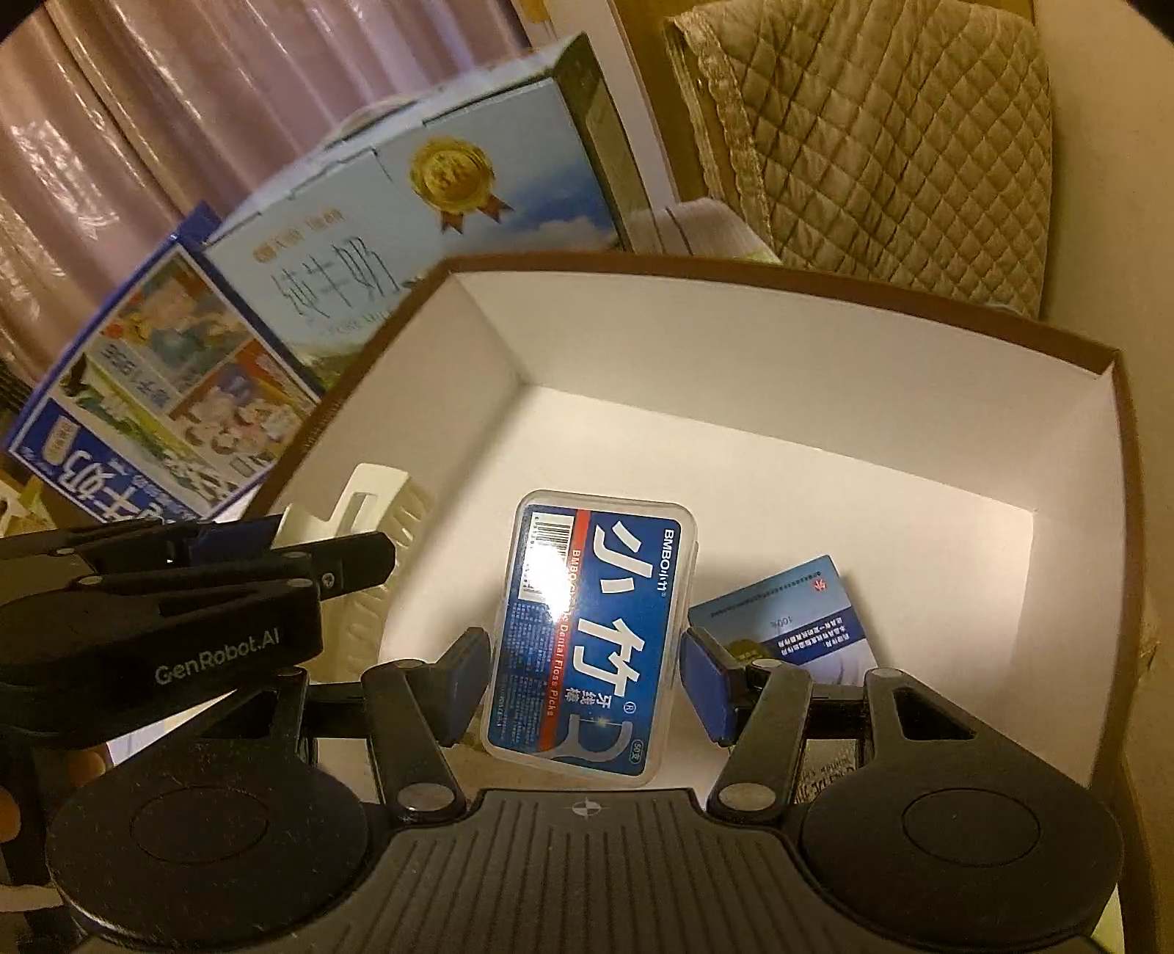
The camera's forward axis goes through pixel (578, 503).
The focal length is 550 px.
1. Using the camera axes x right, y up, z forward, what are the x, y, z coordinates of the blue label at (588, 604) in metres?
(0.001, -0.024, 0.137)
